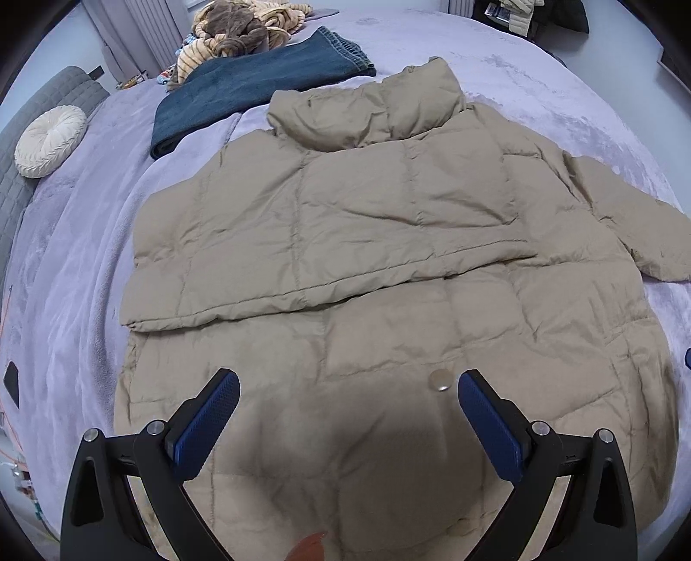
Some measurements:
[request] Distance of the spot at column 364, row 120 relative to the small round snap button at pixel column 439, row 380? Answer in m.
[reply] 0.256
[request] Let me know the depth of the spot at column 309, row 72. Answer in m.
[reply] 0.342
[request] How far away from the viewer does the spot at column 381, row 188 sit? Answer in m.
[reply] 0.207
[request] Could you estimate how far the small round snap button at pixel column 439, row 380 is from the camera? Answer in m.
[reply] 0.148
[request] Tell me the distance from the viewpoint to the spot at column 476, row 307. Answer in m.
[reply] 0.169
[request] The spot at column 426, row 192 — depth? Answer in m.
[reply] 0.203
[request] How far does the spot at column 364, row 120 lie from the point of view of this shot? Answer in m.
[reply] 0.239
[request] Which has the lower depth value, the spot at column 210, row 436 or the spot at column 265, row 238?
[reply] spot at column 210, row 436
